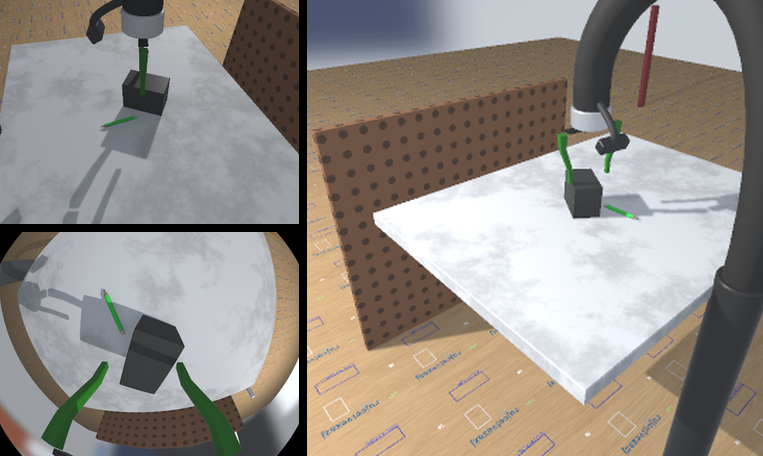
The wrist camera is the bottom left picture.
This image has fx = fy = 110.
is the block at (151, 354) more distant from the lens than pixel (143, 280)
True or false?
false
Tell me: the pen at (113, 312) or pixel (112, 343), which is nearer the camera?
The pen at (113, 312).
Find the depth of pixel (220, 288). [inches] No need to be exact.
Pixel (220, 288) sits about 5 in away.
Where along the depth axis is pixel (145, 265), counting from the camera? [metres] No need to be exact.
Depth: 0.13 m.
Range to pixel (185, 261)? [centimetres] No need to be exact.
Estimated at 12 cm.
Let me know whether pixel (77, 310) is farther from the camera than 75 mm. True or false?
true
